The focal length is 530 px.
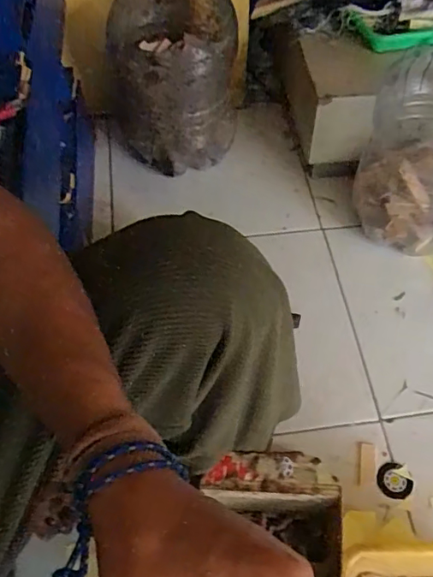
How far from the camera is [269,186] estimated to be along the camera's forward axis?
1.17 m

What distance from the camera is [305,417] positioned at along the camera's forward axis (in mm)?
794

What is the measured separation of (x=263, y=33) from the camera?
1095 mm

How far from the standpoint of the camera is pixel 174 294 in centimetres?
37.2

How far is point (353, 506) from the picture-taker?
2.382 ft

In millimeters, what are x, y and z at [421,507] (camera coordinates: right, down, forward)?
(291, 310, 721)

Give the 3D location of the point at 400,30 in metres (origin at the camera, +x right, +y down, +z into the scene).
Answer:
(0.332, -0.463, 0.979)

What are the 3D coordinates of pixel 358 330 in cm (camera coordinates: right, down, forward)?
(24.4, 7.3, 89.7)

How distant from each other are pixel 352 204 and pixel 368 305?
0.678ft

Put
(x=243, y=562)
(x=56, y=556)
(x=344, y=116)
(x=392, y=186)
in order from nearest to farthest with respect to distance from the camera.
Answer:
(x=243, y=562)
(x=56, y=556)
(x=392, y=186)
(x=344, y=116)

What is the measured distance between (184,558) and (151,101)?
839 mm

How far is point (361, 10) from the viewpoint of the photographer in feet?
3.18

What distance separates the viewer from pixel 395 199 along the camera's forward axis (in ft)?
2.98

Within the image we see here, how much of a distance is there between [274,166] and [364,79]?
0.28 meters

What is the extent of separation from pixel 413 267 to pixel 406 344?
0.16m

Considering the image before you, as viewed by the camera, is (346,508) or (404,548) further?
(346,508)

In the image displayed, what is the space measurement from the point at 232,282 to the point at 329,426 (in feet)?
1.63

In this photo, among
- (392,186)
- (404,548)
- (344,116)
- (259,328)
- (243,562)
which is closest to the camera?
(243,562)

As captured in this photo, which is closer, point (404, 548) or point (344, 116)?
point (404, 548)

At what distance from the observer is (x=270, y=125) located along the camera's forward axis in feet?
3.89

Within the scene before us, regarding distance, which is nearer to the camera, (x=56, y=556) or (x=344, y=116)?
(x=56, y=556)

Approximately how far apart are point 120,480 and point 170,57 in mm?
772

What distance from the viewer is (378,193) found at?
0.93 meters
